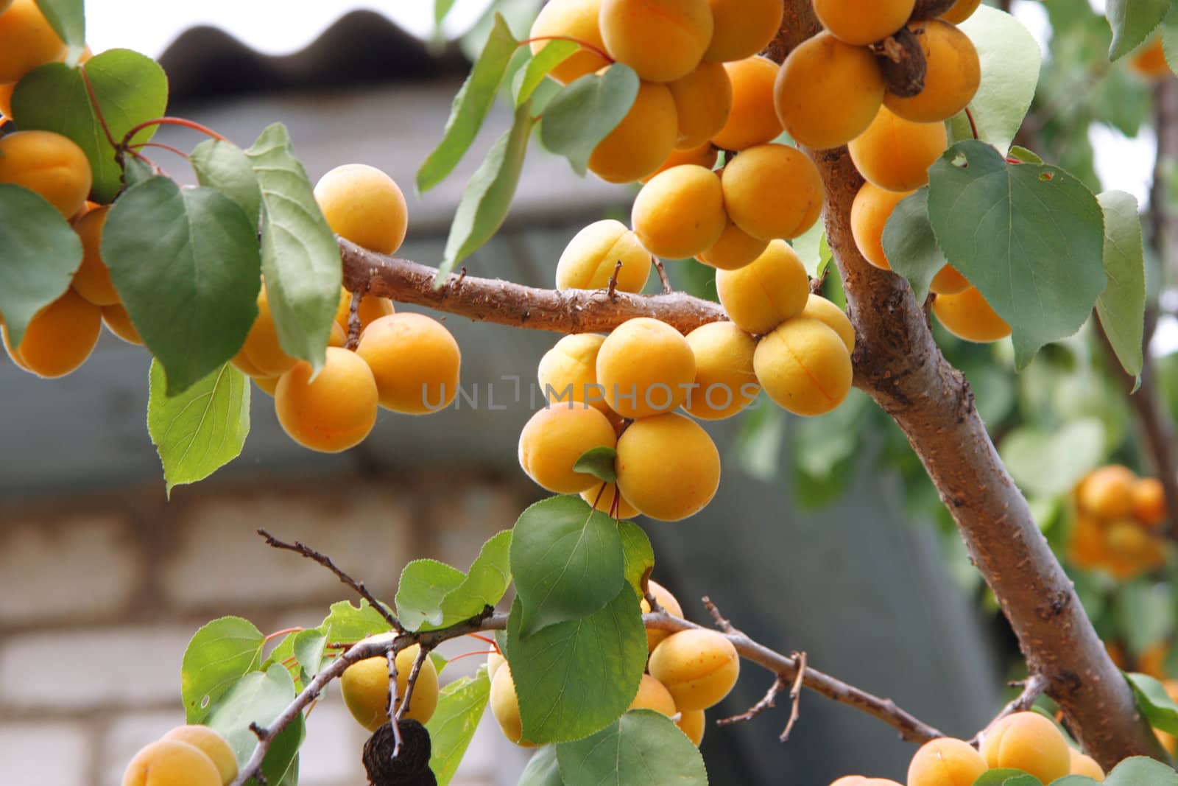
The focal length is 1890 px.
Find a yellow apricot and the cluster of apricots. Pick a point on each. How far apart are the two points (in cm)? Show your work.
Yellow apricot: at (828, 92), depth ≈ 68.2 cm
Cluster of apricots: at (382, 345), depth ≈ 74.4 cm
Difference across the image ≈ 19.1 cm
Depth difference = 74.4 - 68.2 = 6.2 cm
Total distance = √(difference across the image² + depth difference²) = √(19.1² + 6.2²) = 20.1 cm
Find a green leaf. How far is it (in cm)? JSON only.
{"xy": [294, 250], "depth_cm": 66.8}
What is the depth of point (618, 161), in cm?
67.5
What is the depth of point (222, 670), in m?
0.849
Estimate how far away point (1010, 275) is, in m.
0.714
